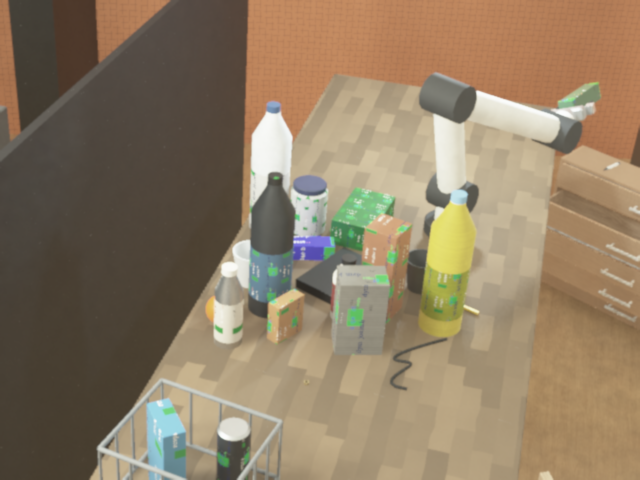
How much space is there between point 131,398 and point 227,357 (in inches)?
33.35

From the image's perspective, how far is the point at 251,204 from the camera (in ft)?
7.947

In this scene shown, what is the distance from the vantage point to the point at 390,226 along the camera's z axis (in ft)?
6.905

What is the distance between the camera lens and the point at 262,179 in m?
2.363

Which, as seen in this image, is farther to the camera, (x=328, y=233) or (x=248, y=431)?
(x=328, y=233)

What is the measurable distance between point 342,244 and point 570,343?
160.2 centimetres

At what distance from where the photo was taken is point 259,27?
459.3 centimetres

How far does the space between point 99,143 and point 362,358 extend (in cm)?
74.2

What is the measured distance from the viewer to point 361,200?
2475 mm

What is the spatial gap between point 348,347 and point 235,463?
0.448 m

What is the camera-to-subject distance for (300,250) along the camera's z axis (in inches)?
92.29

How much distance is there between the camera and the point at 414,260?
7.526ft

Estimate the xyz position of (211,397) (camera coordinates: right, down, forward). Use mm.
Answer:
(-180, 261, 1747)

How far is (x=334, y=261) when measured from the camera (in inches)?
91.37

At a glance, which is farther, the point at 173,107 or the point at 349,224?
the point at 173,107

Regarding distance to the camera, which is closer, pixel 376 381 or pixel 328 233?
pixel 376 381

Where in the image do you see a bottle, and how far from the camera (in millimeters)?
(228, 309), 2018 millimeters

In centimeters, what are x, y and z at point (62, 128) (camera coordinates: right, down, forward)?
(-50.8, -22.0, 208.2)
